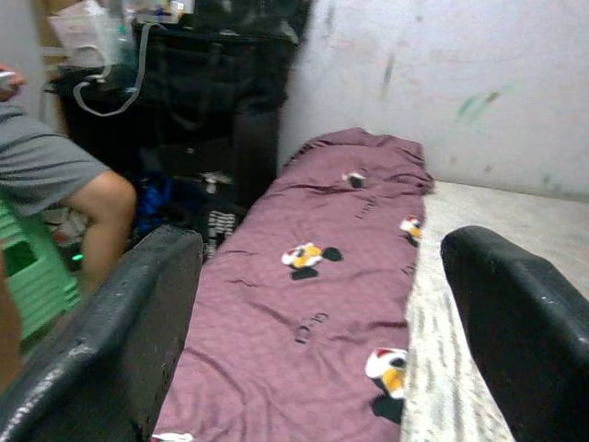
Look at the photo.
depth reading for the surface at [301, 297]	27.3 in
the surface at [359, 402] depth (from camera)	19.6 in
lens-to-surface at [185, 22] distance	53.6 in
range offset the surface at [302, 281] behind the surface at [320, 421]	10.5 in
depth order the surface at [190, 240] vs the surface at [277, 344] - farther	the surface at [277, 344]
